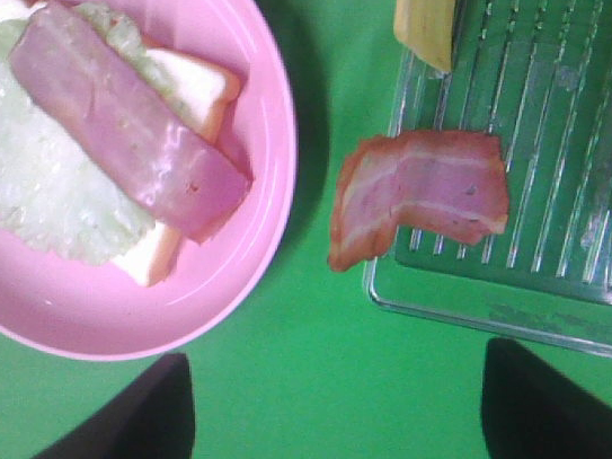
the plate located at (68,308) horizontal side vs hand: left
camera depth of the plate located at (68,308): 29.5 cm
